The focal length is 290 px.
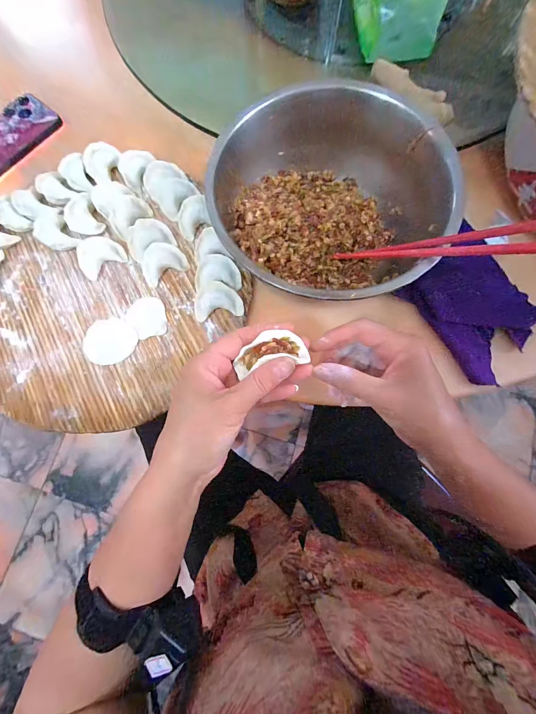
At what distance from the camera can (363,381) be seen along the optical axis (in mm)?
237

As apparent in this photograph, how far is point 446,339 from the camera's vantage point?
350mm

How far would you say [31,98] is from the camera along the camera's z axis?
1.401ft

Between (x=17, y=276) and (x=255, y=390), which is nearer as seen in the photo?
(x=255, y=390)

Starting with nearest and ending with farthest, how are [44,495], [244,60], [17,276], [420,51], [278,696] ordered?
[278,696], [17,276], [420,51], [244,60], [44,495]

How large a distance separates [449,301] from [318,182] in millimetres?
227

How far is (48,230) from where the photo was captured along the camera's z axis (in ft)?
1.177

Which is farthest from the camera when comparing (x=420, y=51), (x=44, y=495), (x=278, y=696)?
(x=44, y=495)

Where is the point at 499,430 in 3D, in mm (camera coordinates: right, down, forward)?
(833, 265, 1034)

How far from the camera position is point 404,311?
363 mm

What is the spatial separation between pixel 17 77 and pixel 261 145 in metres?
0.445

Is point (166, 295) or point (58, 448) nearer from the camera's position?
point (166, 295)

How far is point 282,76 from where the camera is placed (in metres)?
0.473

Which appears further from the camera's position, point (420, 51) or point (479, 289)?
point (420, 51)

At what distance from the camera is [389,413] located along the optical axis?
0.763 feet

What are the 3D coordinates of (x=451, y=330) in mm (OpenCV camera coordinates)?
(223, -32, 348)

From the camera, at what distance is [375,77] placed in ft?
1.294

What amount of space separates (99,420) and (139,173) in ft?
1.056

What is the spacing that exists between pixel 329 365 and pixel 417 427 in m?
0.084

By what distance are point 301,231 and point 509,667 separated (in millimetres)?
390

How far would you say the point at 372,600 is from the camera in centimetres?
21.6

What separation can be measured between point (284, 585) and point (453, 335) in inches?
12.76

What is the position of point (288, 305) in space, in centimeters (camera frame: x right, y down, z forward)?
(2.7, -6.8, 38.0)
